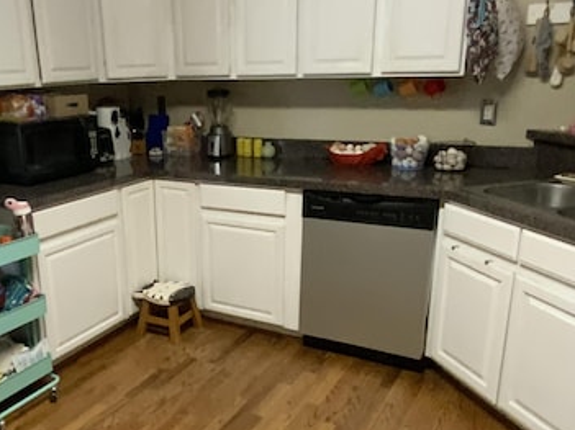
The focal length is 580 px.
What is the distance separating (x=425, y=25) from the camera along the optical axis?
2888 mm

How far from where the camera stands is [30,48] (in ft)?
9.09

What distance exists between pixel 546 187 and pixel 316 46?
1265 mm

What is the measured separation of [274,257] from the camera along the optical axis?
305cm

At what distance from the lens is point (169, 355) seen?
296 centimetres

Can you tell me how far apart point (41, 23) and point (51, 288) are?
131 cm

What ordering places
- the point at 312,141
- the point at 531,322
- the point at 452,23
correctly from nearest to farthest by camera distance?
the point at 531,322, the point at 452,23, the point at 312,141

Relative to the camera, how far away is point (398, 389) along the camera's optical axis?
2.73m

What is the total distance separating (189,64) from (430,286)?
5.86 feet

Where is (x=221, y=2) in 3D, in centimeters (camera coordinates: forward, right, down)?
(319, -36, -113)

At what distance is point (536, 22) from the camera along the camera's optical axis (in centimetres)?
300

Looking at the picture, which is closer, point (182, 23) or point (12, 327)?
point (12, 327)

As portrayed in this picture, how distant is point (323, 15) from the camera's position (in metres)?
3.02

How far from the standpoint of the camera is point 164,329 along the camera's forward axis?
323 centimetres

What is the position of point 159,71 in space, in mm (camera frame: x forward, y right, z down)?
(3348, -743, -823)

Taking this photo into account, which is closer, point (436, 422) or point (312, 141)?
point (436, 422)

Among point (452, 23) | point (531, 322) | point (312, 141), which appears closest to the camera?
point (531, 322)

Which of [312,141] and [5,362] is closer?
[5,362]

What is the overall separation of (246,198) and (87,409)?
1289 mm

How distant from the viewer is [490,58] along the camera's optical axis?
2.90 metres

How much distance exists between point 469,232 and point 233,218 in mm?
1168

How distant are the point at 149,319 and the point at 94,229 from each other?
648 millimetres

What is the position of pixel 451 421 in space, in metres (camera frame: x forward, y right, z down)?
(2.51, 0.67, 0.87)
